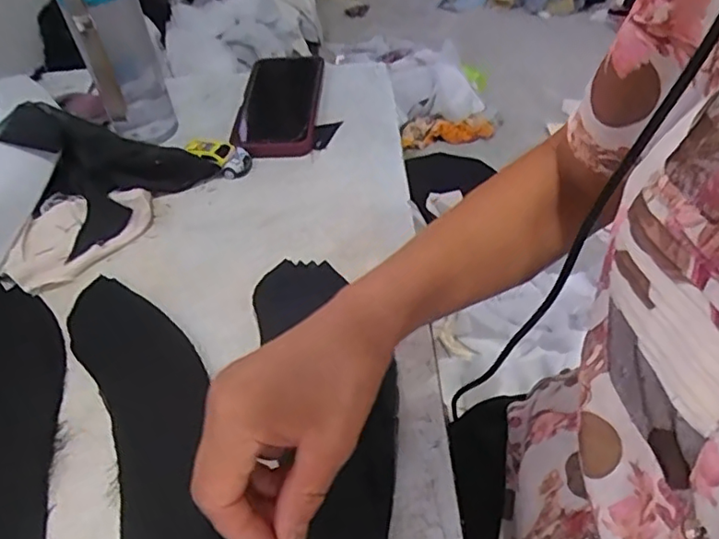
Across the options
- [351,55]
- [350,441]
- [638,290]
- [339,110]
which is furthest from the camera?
[351,55]

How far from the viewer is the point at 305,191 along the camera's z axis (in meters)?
0.536

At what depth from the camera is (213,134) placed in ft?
2.020

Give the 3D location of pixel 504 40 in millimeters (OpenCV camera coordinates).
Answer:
(363, -575, 1495)

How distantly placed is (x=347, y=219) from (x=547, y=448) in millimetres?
240

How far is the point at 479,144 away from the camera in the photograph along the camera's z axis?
4.170ft

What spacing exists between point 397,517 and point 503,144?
1079mm

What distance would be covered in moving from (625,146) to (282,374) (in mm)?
208

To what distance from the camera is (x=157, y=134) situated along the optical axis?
0.600 meters

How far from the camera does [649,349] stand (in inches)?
9.31

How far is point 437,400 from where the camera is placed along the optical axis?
0.387 m

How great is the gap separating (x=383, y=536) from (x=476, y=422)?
24.0 cm

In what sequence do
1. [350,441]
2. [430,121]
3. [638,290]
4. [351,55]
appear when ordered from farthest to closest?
[351,55] > [430,121] > [350,441] > [638,290]

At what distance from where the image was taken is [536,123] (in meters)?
1.325

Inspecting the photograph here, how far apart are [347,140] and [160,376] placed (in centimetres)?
29.2

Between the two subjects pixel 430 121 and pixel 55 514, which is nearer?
pixel 55 514

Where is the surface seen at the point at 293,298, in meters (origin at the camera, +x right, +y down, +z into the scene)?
(-0.049, 0.022, 0.445)

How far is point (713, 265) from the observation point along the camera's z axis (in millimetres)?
208

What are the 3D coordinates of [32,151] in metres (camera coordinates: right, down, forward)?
(-0.282, -0.102, 0.516)

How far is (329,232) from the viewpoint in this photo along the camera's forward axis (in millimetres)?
500

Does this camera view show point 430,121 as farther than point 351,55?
No

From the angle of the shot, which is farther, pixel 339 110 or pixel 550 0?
pixel 550 0

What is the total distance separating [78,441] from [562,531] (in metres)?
0.300
